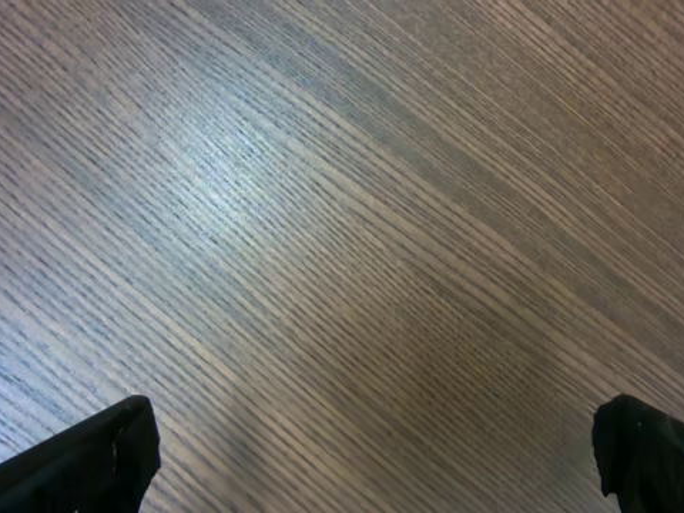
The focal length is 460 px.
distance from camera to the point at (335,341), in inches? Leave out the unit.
5.9
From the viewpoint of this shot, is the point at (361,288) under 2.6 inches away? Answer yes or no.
No.
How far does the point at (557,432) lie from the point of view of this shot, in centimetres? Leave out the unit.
14.9
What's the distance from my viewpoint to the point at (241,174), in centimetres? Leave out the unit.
15.2
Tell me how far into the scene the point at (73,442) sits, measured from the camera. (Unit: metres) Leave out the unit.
0.076
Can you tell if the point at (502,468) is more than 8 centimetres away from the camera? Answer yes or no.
Yes.
